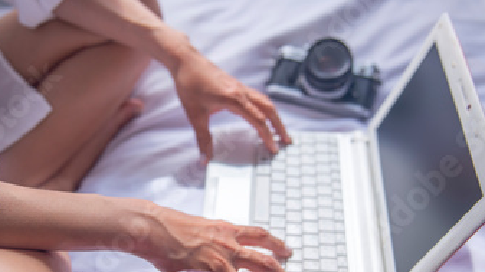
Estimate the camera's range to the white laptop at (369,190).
Approx. 73.9 cm.
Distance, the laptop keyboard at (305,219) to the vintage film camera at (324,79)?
Approx. 21.0 cm.
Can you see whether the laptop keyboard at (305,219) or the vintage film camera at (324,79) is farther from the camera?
The vintage film camera.
